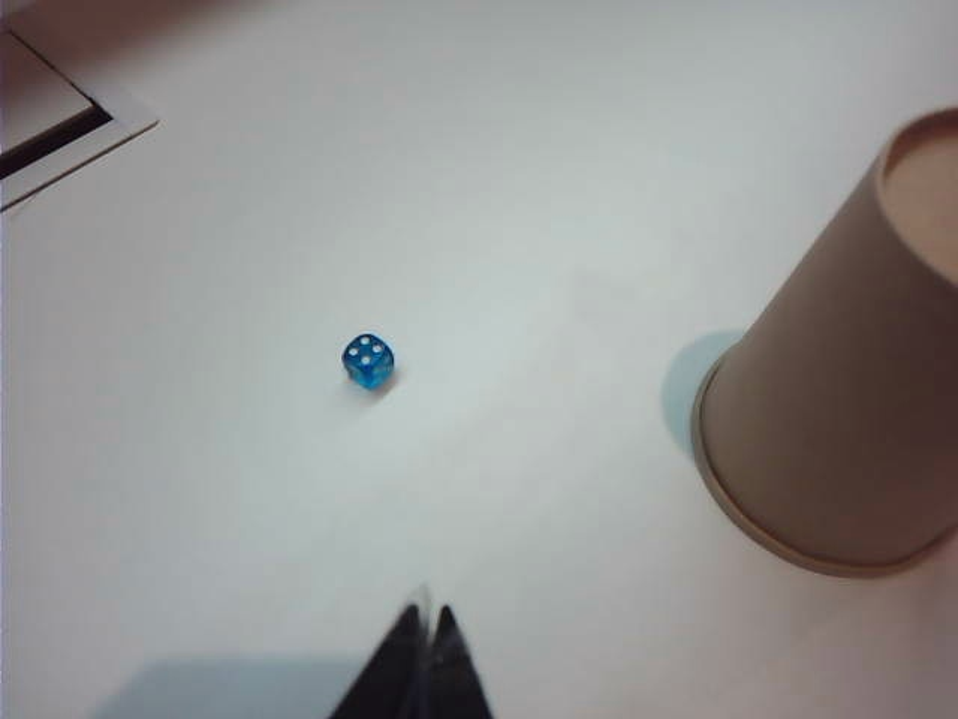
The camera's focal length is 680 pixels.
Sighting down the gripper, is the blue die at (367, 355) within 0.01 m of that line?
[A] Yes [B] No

B

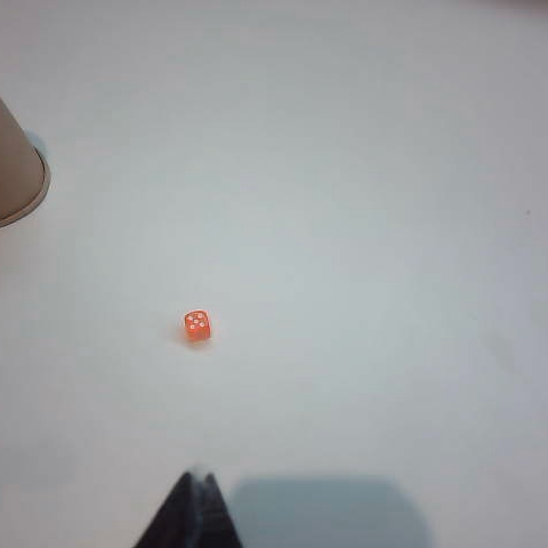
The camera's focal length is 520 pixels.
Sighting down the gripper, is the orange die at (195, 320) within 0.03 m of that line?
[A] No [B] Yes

A

